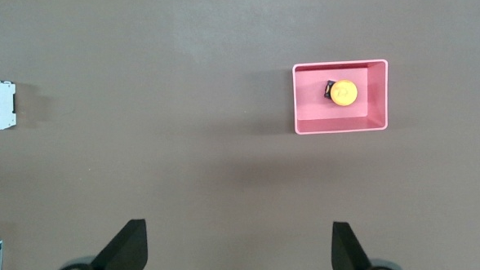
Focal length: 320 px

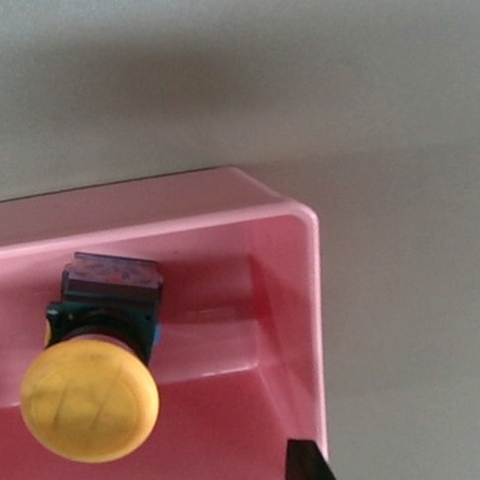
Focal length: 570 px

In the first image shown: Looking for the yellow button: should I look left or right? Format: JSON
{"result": "right"}
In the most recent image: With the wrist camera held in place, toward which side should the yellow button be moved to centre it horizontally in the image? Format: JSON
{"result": "right"}
